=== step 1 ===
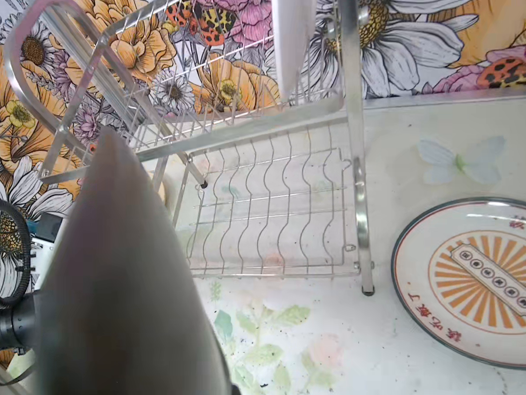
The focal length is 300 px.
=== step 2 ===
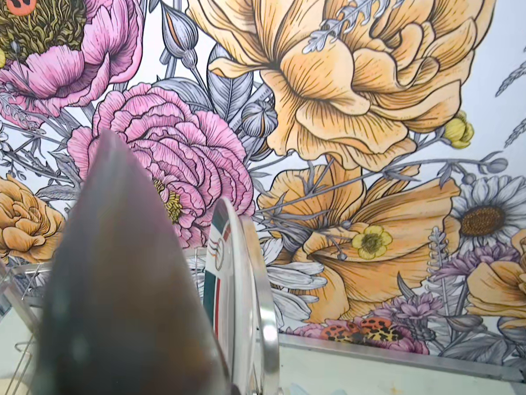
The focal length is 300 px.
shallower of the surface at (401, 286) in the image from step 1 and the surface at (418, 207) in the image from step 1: surface at (401, 286) in the image from step 1
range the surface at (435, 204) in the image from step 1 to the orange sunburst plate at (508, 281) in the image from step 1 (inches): 5
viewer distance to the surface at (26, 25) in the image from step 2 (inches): 16
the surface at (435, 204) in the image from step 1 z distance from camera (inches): 20
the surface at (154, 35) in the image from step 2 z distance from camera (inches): 16
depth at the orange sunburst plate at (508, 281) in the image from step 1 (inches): 16
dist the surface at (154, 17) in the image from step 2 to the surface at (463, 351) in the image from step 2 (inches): 31
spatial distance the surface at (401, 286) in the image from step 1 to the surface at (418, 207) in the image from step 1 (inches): 5
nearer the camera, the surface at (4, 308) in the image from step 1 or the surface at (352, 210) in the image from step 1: surface at (4, 308) in the image from step 1
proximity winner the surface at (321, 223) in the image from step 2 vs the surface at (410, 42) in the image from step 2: surface at (410, 42) in the image from step 2
